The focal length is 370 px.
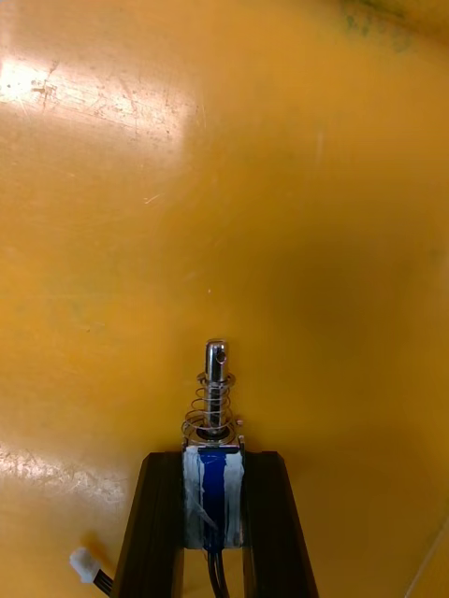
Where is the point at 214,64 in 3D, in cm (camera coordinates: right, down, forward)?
(0.0, -5.1, 8.2)

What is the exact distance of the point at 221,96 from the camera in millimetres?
84

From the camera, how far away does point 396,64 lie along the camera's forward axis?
84 mm

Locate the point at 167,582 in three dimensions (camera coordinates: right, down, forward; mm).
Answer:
(-9, 53, 65)

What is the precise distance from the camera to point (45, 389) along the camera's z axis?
0.320 ft

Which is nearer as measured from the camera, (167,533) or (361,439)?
(167,533)

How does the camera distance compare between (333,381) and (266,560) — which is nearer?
(266,560)

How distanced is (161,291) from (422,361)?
73 millimetres

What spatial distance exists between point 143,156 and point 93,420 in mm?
71

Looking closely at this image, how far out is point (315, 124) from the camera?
0.09 m

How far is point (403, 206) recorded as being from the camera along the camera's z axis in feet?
0.30

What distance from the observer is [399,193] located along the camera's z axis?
0.296 ft

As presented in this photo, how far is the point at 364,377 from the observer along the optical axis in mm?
101

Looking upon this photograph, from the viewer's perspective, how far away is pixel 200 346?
0.318 feet

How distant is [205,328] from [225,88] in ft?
0.19

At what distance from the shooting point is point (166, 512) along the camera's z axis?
80 mm

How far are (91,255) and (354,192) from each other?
2.61 inches

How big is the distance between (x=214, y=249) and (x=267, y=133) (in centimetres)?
3.0

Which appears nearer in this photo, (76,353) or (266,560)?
(266,560)

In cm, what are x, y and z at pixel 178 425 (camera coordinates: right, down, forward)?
(-1.0, 3.8, 10.2)
